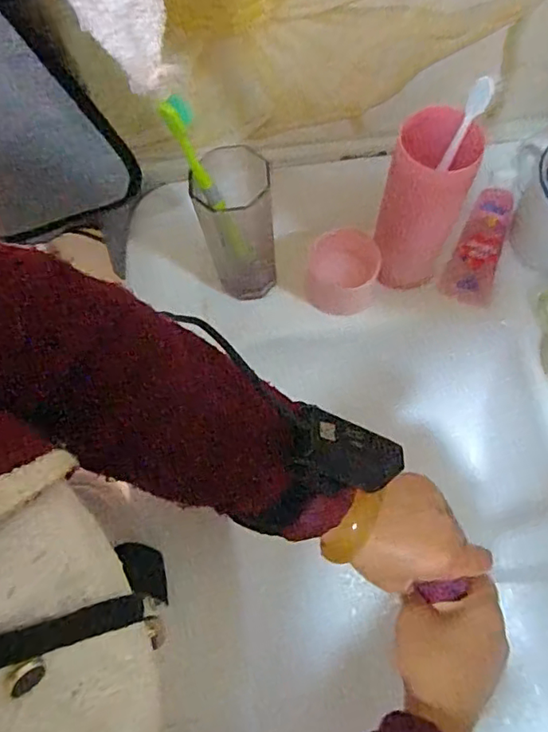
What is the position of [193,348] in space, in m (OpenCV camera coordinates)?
(-0.047, -0.010, 0.331)

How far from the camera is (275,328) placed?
0.519 meters

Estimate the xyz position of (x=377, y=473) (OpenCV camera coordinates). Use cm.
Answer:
(6.4, 6.6, 34.6)

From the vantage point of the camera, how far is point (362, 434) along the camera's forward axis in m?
0.337

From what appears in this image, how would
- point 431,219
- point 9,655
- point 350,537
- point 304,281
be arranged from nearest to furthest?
point 9,655, point 350,537, point 431,219, point 304,281

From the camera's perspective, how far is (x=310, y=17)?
0.418 m

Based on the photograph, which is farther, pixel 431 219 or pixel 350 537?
pixel 431 219

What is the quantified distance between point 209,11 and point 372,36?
12.8cm

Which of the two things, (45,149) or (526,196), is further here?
(526,196)

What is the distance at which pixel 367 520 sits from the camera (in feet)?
1.246

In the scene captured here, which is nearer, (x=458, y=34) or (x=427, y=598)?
(x=427, y=598)

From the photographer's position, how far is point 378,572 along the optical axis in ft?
1.285

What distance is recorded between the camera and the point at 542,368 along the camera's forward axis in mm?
497

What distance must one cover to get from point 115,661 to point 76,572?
0.040 m

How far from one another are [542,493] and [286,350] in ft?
0.902

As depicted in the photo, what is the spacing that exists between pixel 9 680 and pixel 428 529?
0.268 m

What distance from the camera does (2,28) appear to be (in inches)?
12.41

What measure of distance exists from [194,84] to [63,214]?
0.500 ft

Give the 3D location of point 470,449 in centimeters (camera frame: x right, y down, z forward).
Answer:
(19.6, 8.3, 55.7)

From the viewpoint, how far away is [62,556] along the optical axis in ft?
0.712

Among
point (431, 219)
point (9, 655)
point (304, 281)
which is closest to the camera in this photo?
point (9, 655)

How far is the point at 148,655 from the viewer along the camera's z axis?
0.238 metres

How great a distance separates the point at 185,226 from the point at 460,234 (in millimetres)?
255
